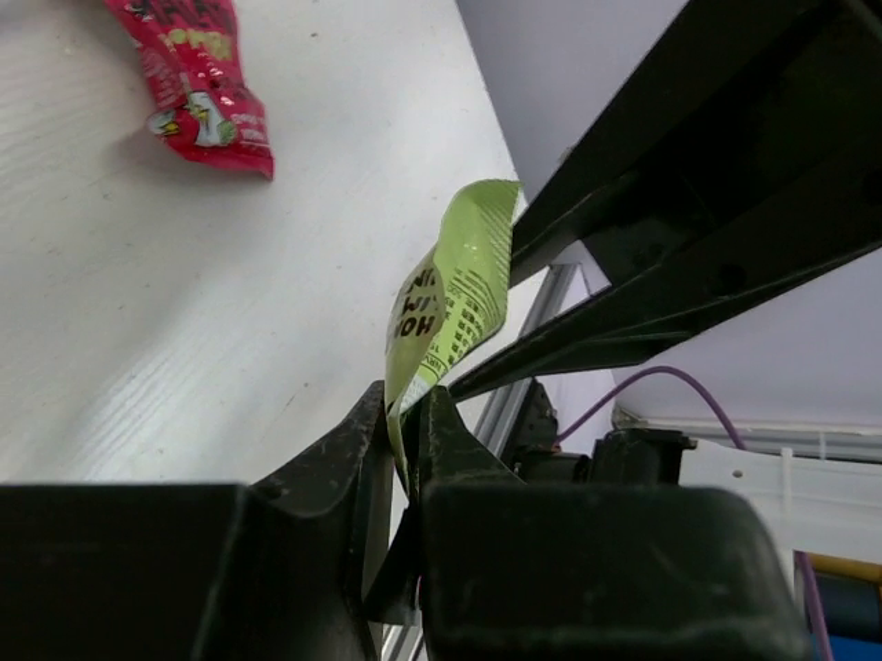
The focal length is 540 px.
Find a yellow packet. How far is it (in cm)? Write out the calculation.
Position in the image: (451, 303)
Edges: (388, 425), (517, 183)
Apparent size = sqrt((517 - 388)**2 + (425 - 183)**2) = 274 px
Physical size ~ 6.5 cm
Distance = focal length * physical size / apparent size = 540 * 6.5 / 274 = 12.8 cm
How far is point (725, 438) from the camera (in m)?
0.681
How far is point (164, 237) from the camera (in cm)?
23.1
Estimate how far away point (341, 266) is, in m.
0.322
